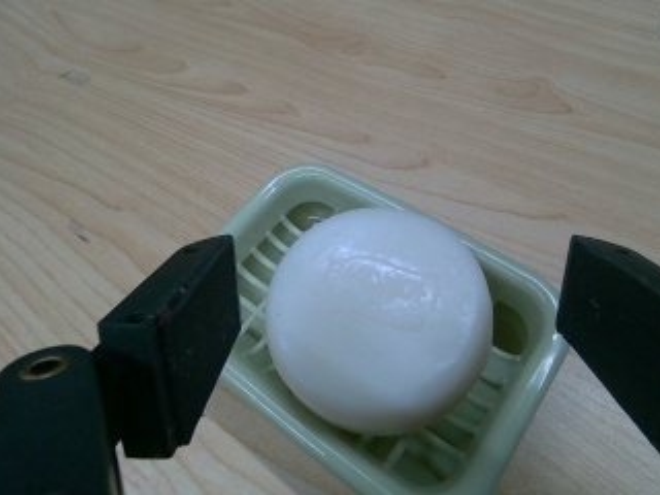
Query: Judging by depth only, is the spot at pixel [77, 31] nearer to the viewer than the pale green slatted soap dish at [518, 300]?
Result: No.
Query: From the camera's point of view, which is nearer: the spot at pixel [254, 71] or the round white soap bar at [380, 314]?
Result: The round white soap bar at [380, 314].
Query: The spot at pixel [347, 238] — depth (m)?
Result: About 0.132 meters.
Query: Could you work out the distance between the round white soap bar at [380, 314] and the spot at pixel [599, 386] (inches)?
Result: About 3.6 inches.
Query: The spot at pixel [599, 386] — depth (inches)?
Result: About 5.9 inches.
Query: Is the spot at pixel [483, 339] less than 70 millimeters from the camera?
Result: No.
